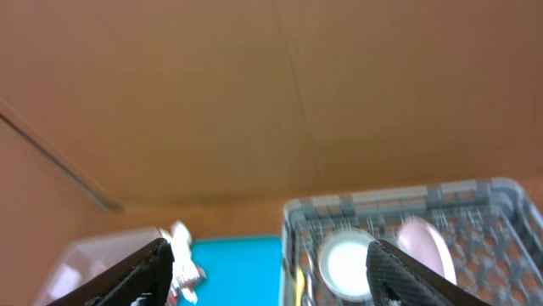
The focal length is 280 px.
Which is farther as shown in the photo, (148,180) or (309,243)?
(148,180)

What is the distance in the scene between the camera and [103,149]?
832 mm

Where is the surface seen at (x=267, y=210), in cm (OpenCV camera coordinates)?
(-0.4, 17.6, 82.8)

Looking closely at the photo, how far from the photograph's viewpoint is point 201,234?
0.842 m

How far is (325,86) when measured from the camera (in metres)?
0.566

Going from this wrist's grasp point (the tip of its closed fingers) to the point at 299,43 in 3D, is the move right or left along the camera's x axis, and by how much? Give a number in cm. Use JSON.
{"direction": "right", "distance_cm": 5.8}

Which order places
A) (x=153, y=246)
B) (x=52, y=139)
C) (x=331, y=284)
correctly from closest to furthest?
(x=153, y=246), (x=331, y=284), (x=52, y=139)

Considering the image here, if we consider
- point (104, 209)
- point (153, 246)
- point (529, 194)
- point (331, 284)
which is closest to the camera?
point (153, 246)

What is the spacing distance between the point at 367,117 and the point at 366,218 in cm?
25.0

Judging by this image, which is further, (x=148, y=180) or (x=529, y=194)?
(x=148, y=180)

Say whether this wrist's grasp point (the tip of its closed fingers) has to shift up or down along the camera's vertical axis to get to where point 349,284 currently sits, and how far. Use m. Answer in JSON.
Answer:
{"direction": "down", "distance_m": 0.213}

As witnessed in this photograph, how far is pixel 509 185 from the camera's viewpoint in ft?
1.813

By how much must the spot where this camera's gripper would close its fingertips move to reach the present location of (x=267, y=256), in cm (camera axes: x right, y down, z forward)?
(-0.4, 23.7, 61.8)

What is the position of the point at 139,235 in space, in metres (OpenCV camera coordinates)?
(-0.369, 0.237, 0.779)

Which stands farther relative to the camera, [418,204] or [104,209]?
[104,209]

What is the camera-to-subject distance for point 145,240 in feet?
2.573

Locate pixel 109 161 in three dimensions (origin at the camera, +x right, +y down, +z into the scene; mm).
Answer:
(-512, 33, 875)

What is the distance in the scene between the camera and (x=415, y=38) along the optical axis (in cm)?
47.7

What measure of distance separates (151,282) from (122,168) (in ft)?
3.017

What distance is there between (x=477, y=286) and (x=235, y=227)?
58.2cm

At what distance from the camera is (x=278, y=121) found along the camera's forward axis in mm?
649

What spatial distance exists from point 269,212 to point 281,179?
10.9 cm

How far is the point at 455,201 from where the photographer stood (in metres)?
0.610

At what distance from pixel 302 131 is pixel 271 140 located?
8.4cm

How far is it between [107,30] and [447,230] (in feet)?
2.745

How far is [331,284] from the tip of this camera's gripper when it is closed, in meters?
0.475

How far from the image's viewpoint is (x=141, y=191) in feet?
3.146
